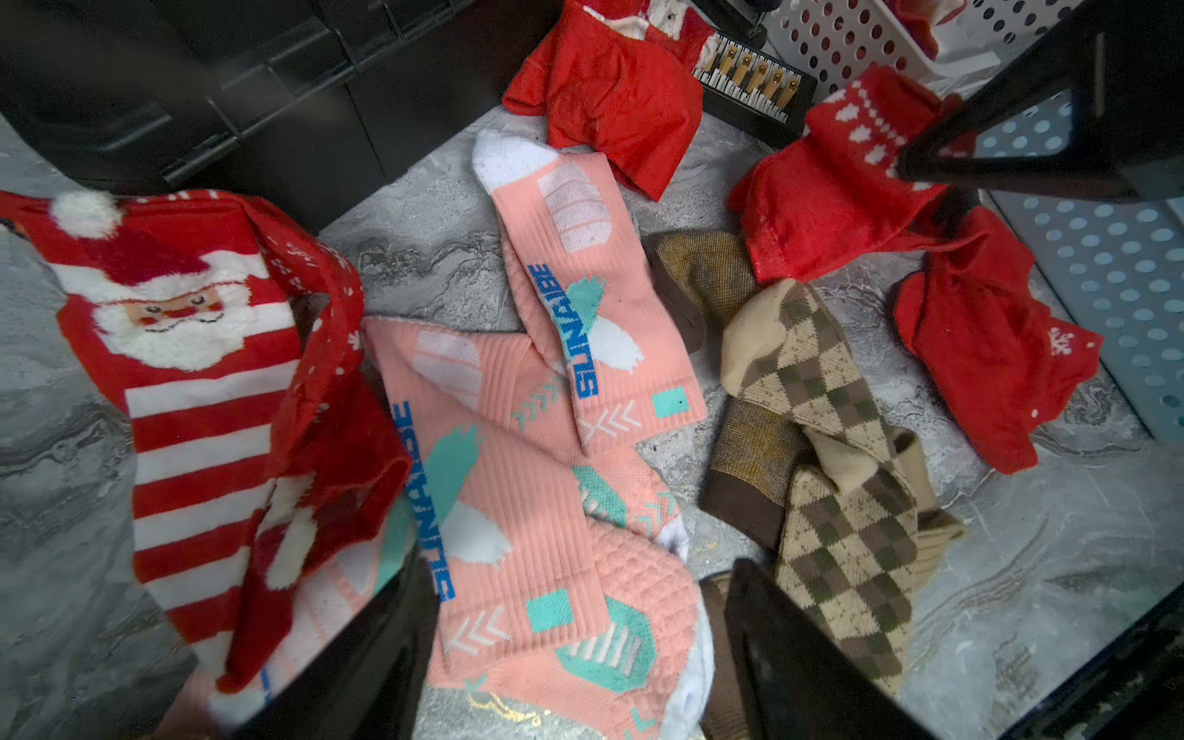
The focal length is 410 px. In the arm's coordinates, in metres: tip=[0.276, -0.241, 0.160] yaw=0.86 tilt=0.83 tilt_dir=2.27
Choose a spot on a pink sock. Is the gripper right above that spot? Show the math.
Pink sock: pixel (598, 322)
Going straight down, the gripper lands at: (544, 545)
Error right in the picture ≈ 0.028 m
Error up in the picture ≈ 0.111 m
Picture right, in the arm's axes = (cos(yaw), sin(yaw)) = (cos(0.86), sin(0.86)) = (0.652, 0.758)
Picture up, in the arm's axes = (-sin(yaw), cos(yaw)) = (-0.758, 0.652)
Move = error right × picture right + error up × picture up = 0.028 × (0.652, 0.758) + 0.111 × (-0.758, 0.652) = (-0.066, 0.094) m
New position = tip + move = (0.276, -0.241) + (-0.066, 0.094) = (0.210, -0.147) m
Distance to move = √((-0.066)² + 0.094²) = 0.115 m
Lined up (within 0.02 m)? 0.115 ≥ 0.02, so no
